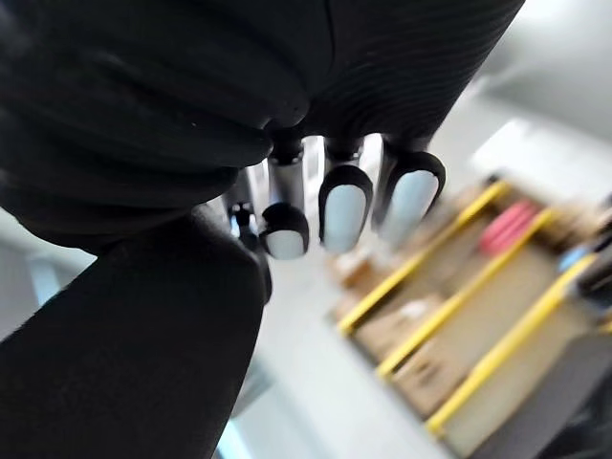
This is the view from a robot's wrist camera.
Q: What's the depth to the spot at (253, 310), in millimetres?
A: 97
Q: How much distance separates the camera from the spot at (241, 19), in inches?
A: 1.9
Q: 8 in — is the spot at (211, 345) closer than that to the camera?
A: Yes
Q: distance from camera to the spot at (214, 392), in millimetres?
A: 83
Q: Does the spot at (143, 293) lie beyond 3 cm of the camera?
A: Yes
